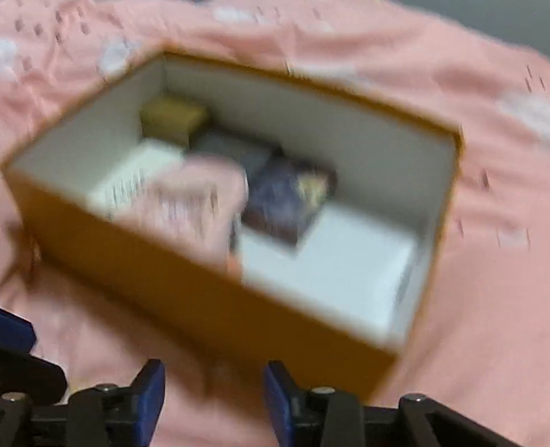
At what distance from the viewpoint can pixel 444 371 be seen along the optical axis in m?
0.244

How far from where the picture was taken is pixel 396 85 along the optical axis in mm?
561

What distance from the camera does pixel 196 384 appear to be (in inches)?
10.88

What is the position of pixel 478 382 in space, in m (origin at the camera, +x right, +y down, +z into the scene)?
(0.124, 0.089, 0.219)

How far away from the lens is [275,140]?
413 millimetres

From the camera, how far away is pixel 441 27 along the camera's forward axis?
60.3 cm

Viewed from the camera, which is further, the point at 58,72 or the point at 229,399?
the point at 58,72

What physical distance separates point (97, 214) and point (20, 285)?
13.7 centimetres

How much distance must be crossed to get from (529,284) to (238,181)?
24.2 cm

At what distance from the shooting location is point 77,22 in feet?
1.715

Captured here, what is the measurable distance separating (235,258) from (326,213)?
0.099m

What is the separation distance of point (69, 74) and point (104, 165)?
20.3 centimetres

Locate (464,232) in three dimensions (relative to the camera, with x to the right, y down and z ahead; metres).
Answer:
(0.192, 0.005, 0.400)

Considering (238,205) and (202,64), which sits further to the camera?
(202,64)

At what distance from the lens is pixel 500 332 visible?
246mm

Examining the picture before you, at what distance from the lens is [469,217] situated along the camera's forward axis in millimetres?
413

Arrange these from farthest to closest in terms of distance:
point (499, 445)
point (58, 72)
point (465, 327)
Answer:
point (58, 72) > point (465, 327) > point (499, 445)

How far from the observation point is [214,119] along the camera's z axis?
42.6cm

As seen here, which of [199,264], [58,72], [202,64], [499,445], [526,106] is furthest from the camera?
[526,106]

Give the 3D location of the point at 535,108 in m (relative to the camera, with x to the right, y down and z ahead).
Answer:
(0.422, -0.193, 0.569)

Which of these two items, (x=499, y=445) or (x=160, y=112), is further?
(x=160, y=112)

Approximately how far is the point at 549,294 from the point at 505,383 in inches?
3.61

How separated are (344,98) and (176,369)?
0.253 metres
